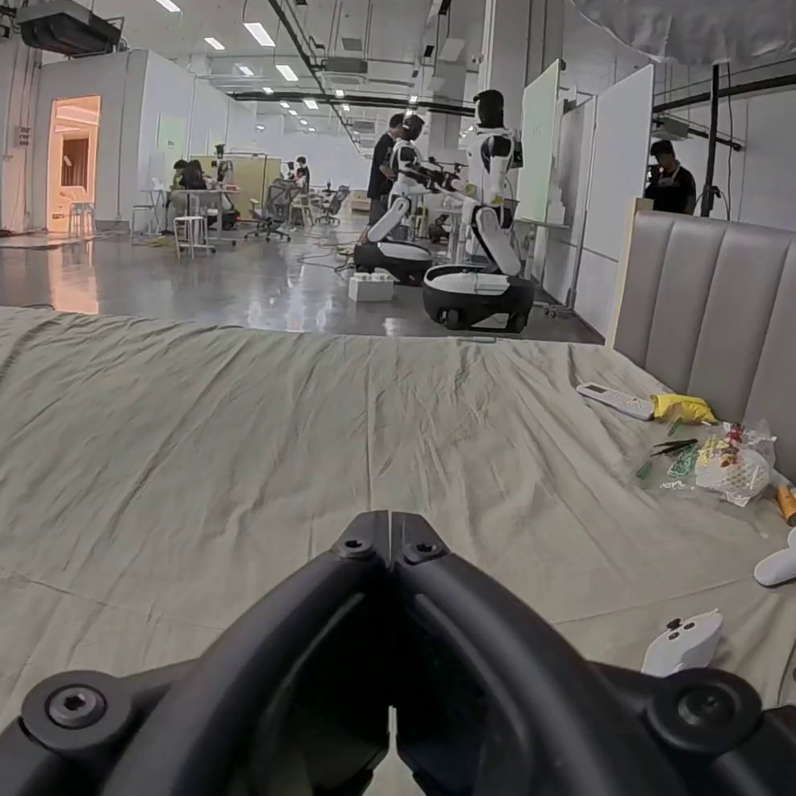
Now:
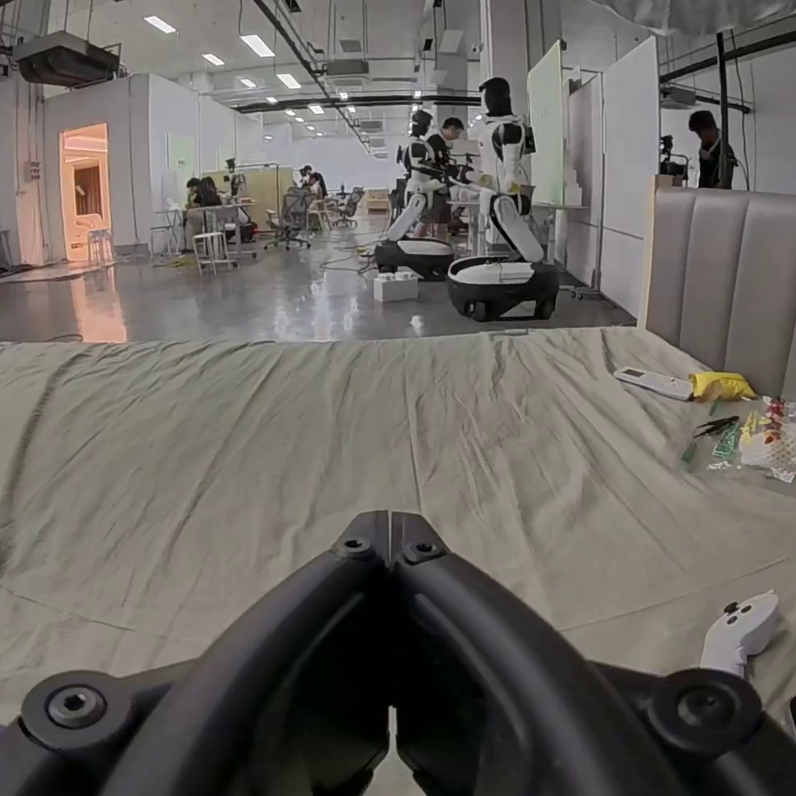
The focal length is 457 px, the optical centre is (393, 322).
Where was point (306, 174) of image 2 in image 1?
[294, 167]
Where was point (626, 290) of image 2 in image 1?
[598, 311]
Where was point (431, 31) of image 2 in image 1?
[433, 38]
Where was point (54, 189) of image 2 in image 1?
[41, 157]
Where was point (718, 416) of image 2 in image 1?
[677, 438]
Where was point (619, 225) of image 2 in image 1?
[598, 247]
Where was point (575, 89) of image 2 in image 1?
[569, 109]
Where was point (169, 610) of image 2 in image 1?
[110, 577]
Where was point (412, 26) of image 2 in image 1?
[415, 31]
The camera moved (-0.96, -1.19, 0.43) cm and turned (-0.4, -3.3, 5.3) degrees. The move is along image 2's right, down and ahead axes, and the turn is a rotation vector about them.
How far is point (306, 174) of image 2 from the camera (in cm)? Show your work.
Same point in image 1: (294, 167)
Lens distortion: small
Corrected for the turn = (294, 167) rotated by (0.4, 3.3, -5.3) degrees = (307, 174)
Shift in x = 307 - 306 = 1 px, too small to triangulate
Depth ~ 666.9 cm
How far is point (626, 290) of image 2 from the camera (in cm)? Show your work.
Same point in image 1: (598, 311)
Lens distortion: too large to triangulate
Depth ~ 278.3 cm
